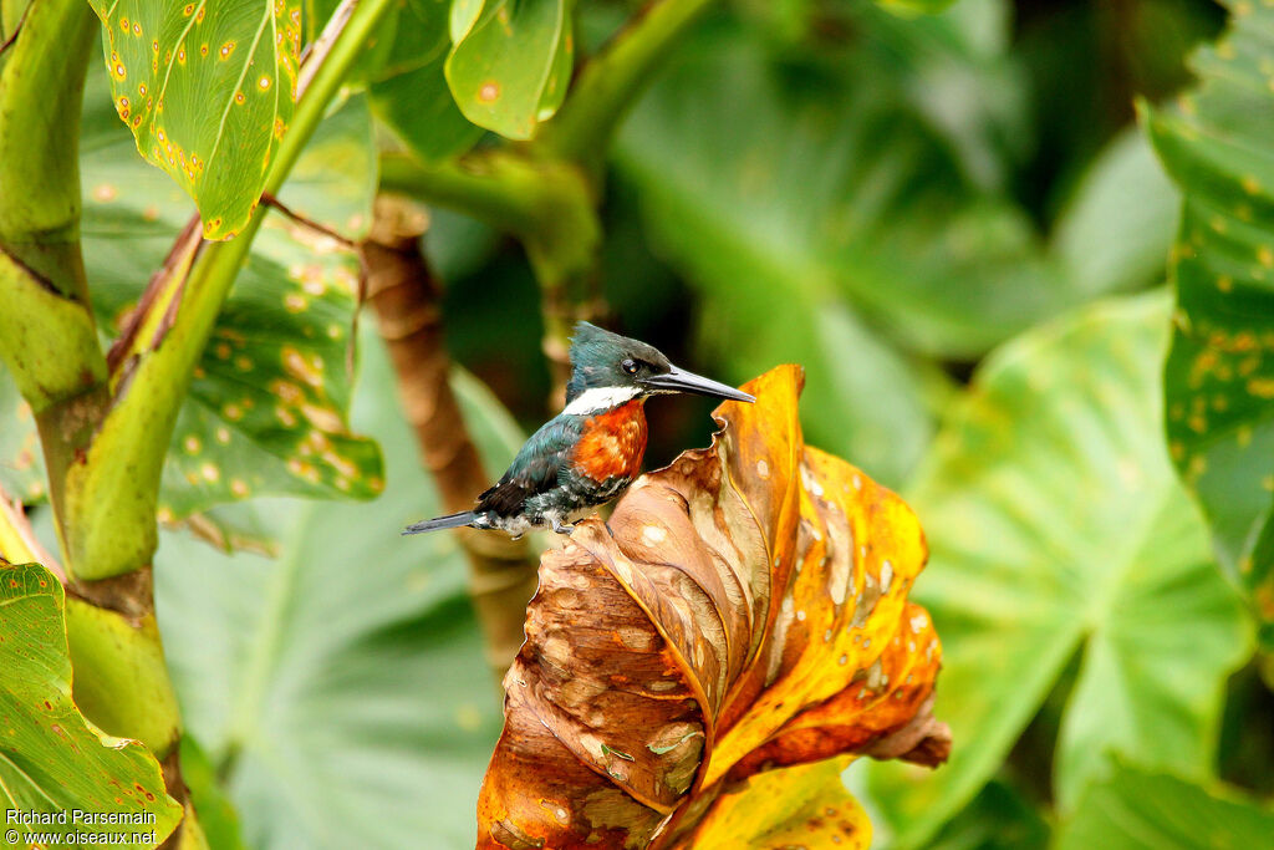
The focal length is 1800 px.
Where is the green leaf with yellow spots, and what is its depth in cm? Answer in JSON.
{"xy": [260, 320], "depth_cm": 91.0}
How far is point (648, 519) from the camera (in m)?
0.678
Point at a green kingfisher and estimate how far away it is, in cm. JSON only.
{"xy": [584, 438], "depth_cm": 73.7}
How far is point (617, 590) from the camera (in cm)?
65.5
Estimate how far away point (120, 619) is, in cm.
73.5
